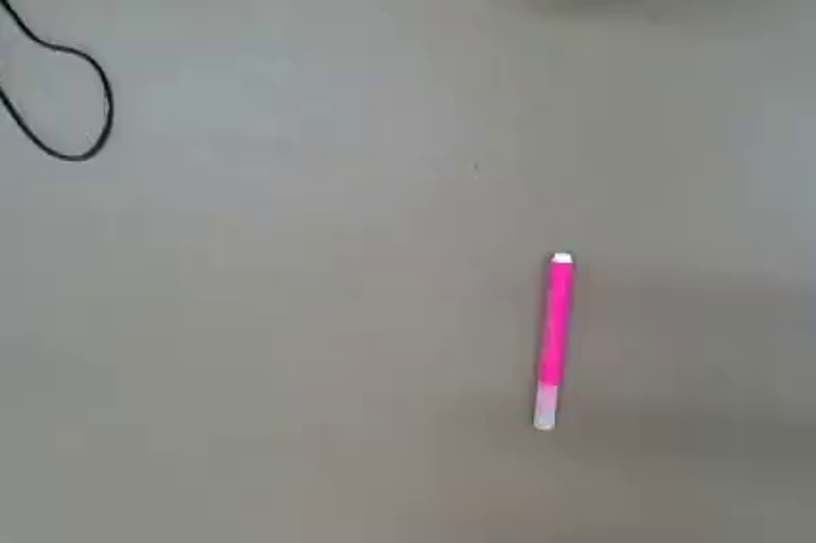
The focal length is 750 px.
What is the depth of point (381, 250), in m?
0.55
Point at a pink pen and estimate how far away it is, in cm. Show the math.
Position in the image: (553, 340)
Edges: (545, 429), (562, 253)
Apparent size = sqrt((562 - 545)^2 + (429 - 253)^2) = 177 px
Actual size: about 13.2 cm
Distance from the camera = focal length * actual size / apparent size = 750 * 13.2 / 177 = 55.9 cm
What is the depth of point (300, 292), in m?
0.56
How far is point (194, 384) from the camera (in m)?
0.58
